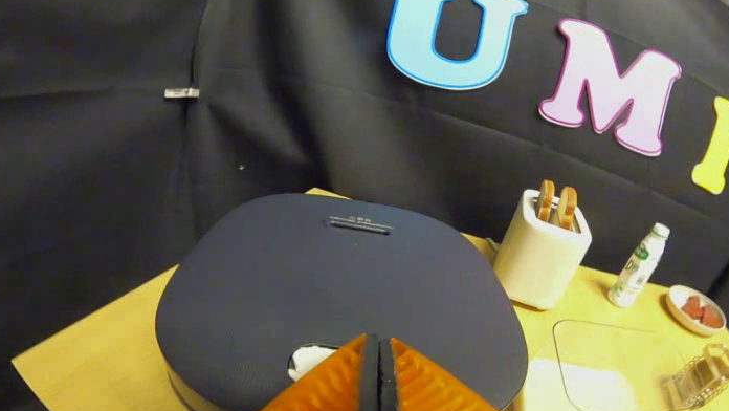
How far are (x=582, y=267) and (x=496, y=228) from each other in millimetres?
259

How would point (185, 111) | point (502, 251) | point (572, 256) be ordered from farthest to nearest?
point (185, 111), point (502, 251), point (572, 256)

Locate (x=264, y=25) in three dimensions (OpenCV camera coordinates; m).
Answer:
(-0.267, -0.530, 0.732)

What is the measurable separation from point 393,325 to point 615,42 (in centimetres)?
87.0

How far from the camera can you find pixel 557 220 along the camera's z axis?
1.568 feet

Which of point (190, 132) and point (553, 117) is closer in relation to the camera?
point (553, 117)

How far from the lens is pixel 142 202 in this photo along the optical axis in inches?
32.27

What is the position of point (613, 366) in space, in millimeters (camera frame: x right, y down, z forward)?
(401, 304, 372)

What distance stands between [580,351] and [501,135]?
1.806 ft

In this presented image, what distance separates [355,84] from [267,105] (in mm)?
245

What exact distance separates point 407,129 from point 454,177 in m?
0.171

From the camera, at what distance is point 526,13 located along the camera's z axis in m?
0.589

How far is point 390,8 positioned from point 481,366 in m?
0.799

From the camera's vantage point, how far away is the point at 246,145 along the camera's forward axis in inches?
34.32

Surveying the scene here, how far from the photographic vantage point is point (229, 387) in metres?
0.112

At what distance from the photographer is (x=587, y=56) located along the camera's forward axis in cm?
58.5

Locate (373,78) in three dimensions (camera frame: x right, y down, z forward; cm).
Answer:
(1.9, -33.6, 72.9)

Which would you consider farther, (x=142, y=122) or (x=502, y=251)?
(x=142, y=122)

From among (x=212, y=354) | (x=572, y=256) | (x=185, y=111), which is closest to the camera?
(x=212, y=354)

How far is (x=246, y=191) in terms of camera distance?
3.079 ft

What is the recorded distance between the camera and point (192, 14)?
0.693 metres

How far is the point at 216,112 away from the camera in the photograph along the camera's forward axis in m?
0.851

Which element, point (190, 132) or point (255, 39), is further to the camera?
point (190, 132)
